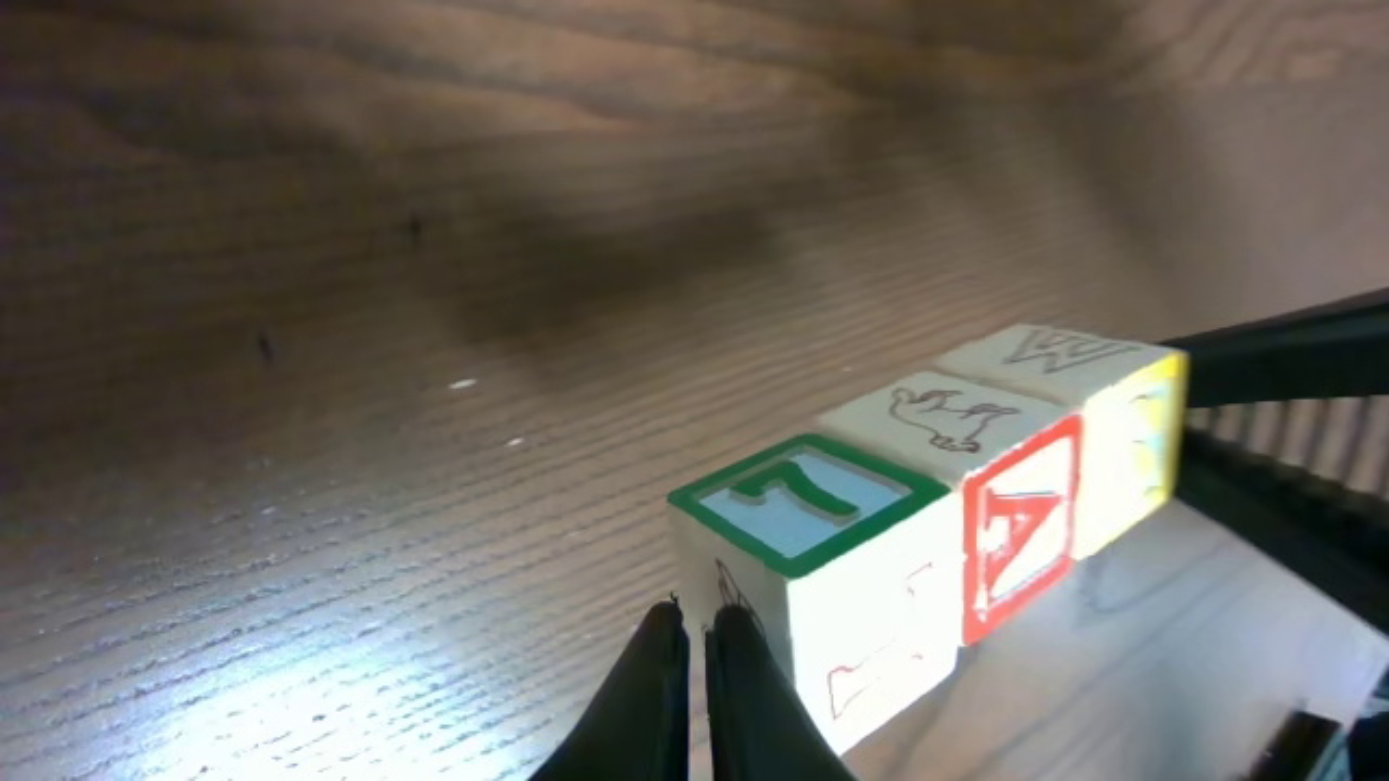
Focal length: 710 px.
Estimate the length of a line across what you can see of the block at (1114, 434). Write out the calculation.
True span: about 4.0 cm
Endpoints: (1036, 325), (1162, 501)
Span in the image = sqrt((1162 - 1036)^2 + (501 - 325)^2) = 216 px
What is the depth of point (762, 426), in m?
0.206
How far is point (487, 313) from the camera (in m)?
0.161
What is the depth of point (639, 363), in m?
0.183
